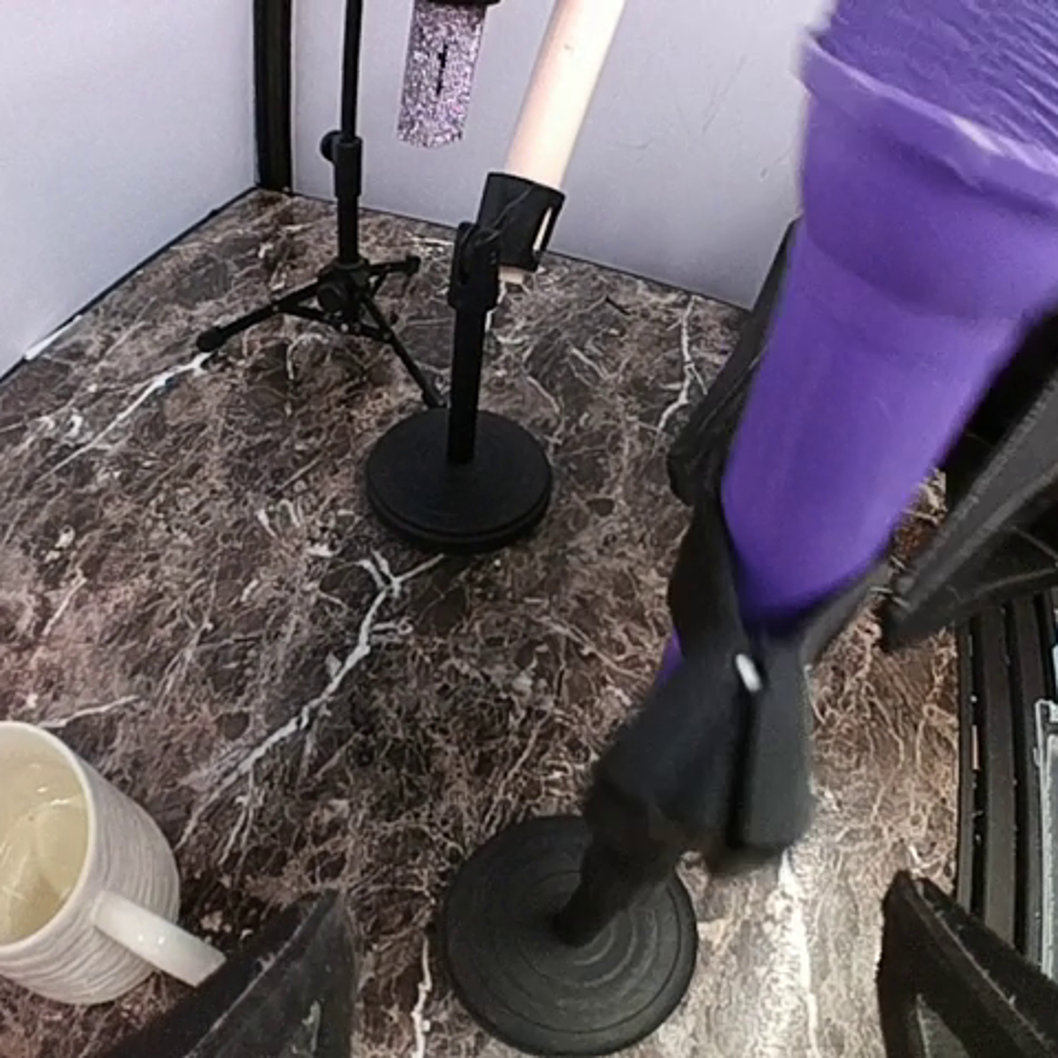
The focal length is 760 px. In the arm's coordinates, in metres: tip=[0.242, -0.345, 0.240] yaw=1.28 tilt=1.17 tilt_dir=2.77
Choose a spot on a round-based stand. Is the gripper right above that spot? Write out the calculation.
Round-based stand: pixel (547, 997)
Where the gripper would land: (516, 1042)
Offset right in the image ~ 0.012 m
Offset up in the image ~ 0.019 m
Image right, in the arm's axes = (cos(yaw), sin(yaw)) = (cos(1.28), sin(1.28)) = (0.287, 0.958)
Image up, in the arm's axes = (-sin(yaw), cos(yaw)) = (-0.958, 0.287)
Move = offset right * image right + offset up * image up = 0.012 * (0.287, 0.958) + 0.019 * (-0.958, 0.287) = (-0.015, 0.017) m
Goal = tip + move = (0.242, -0.345) + (-0.015, 0.017) = (0.227, -0.328) m
Distance to move = sqrt((-0.015)**2 + 0.017**2) = 0.023 m
Lined up (within 0.02 m)? 0.023 >= 0.02, so no
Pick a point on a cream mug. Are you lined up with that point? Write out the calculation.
Cream mug: pixel (42, 871)
Where the gripper would land: (516, 1042)
Offset right in the image ~ -0.214 m
Offset up in the image ~ 0.035 m
Image right, in the arm's axes = (cos(yaw), sin(yaw)) = (cos(1.28), sin(1.28)) = (0.287, 0.958)
Image up, in the arm's axes = (-sin(yaw), cos(yaw)) = (-0.958, 0.287)
Move = offset right * image right + offset up * image up = -0.214 * (0.287, 0.958) + 0.035 * (-0.958, 0.287) = (-0.095, -0.195) m
Goal = tip + move = (0.242, -0.345) + (-0.095, -0.195) = (0.147, -0.540) m
Distance to move = sqrt((-0.095)**2 + (-0.195)**2) = 0.217 m
Lined up (within 0.02 m)? 0.217 >= 0.02, so no
